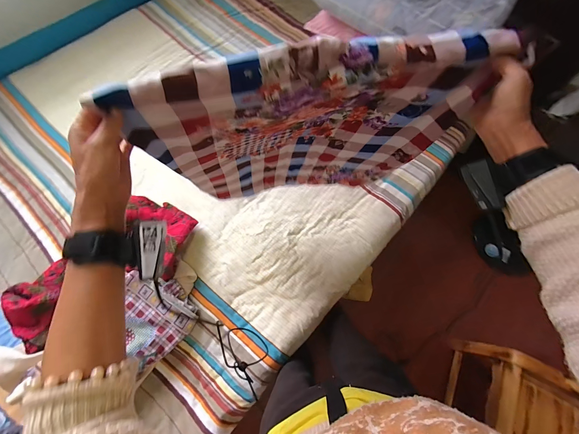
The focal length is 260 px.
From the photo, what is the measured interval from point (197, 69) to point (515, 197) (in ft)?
1.38

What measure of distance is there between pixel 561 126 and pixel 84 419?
1758 millimetres

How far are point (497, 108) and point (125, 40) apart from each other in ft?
4.75

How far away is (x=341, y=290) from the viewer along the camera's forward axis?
3.005 feet

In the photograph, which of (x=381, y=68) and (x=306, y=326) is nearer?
(x=381, y=68)

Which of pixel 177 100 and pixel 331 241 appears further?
pixel 331 241

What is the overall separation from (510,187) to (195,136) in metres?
0.44

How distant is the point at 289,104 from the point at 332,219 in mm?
690

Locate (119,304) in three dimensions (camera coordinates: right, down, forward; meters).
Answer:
(-0.181, 0.094, 0.277)

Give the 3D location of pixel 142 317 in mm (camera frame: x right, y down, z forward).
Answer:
(-446, 307, 788)

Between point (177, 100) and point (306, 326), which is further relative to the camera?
point (306, 326)

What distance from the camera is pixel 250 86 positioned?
31.9cm

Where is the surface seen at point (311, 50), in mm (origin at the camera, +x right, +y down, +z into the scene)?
(26, -197, 306)

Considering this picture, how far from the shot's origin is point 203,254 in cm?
93.5

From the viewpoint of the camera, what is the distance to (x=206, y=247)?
0.95m

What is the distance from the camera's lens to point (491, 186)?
347 mm

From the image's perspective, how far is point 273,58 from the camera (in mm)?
307

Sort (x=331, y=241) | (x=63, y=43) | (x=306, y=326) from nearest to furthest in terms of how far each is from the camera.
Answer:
(x=306, y=326) → (x=331, y=241) → (x=63, y=43)

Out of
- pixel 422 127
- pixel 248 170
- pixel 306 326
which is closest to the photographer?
pixel 422 127

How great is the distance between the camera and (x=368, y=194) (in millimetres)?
1041

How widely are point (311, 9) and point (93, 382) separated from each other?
1.66m

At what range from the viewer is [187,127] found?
0.37 m

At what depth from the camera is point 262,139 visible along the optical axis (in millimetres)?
537
